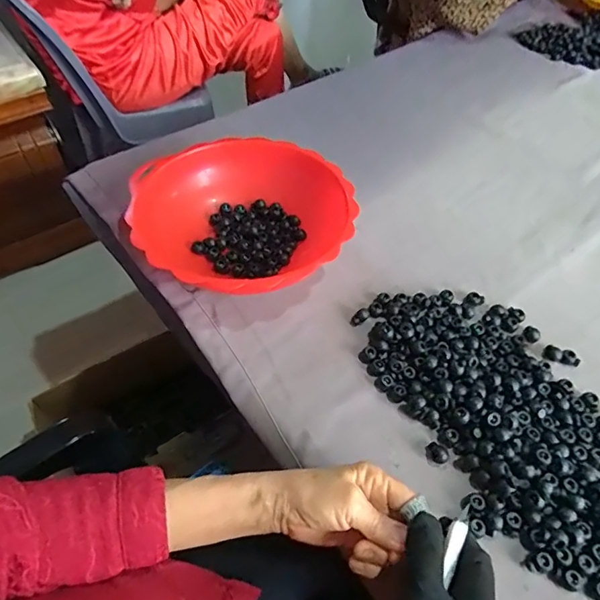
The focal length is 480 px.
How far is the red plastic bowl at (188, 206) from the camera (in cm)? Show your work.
Edge pixels: (124, 214), (359, 212)
Real size ≈ 27.0 cm
Size in pixels = sqrt((359 - 124)^2 + (214 - 212)^2) = 235 px
Depth = focal length * real size / size in pixels = 480 * 27.0 / 235 = 55.1 cm
